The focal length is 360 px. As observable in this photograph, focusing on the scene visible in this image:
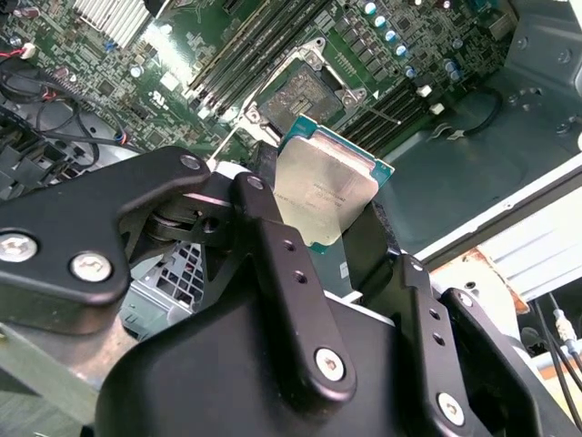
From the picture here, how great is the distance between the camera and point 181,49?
29.8cm

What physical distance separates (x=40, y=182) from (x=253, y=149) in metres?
0.180

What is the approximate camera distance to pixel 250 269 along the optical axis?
0.089 meters

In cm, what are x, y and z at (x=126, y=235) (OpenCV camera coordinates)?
(-3.9, 0.4, 8.5)

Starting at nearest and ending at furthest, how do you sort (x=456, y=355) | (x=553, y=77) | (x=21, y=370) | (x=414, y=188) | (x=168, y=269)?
(x=21, y=370), (x=456, y=355), (x=553, y=77), (x=414, y=188), (x=168, y=269)

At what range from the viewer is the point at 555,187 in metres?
0.194

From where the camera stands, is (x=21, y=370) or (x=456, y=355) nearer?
(x=21, y=370)

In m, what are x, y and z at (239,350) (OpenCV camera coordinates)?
(-0.009, 0.024, 0.065)

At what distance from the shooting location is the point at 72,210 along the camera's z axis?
2.78 inches

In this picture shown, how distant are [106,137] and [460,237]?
1.059 ft

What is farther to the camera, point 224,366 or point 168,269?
point 168,269

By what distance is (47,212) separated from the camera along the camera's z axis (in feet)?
0.221

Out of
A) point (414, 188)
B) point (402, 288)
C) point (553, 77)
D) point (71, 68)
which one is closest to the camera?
point (402, 288)

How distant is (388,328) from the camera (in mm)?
91

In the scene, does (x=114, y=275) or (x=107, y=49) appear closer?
(x=114, y=275)

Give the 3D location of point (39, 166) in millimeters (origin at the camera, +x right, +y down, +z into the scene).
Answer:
(-196, -40, 281)

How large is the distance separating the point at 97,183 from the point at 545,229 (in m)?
0.484

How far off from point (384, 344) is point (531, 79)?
0.228 meters

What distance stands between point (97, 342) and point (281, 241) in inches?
1.71

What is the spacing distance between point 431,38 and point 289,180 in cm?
22.5

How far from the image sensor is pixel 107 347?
63 mm

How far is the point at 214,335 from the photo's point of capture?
6.5 centimetres

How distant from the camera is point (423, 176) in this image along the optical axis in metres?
0.292
